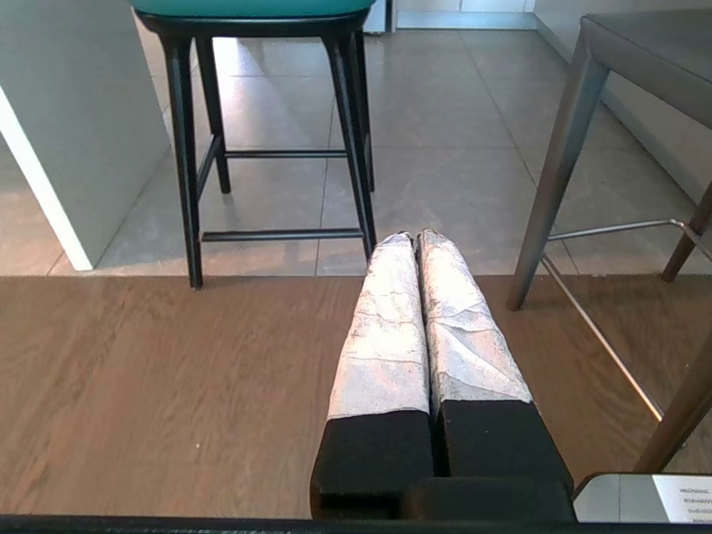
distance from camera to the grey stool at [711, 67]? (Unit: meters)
0.506
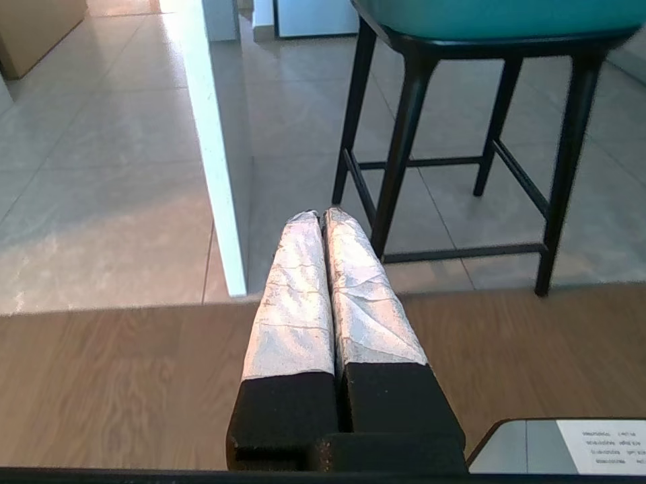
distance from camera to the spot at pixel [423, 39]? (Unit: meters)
0.627
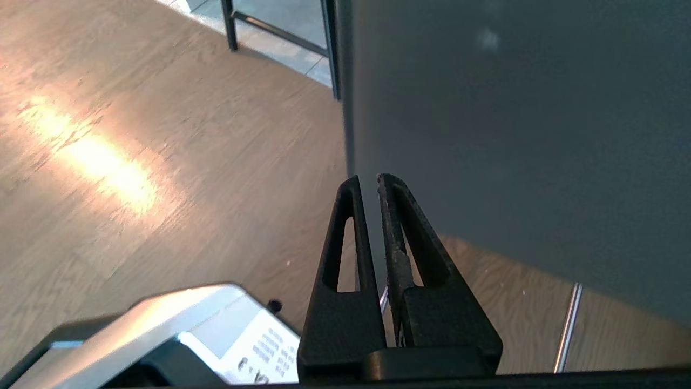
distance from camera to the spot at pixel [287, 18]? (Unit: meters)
1.182
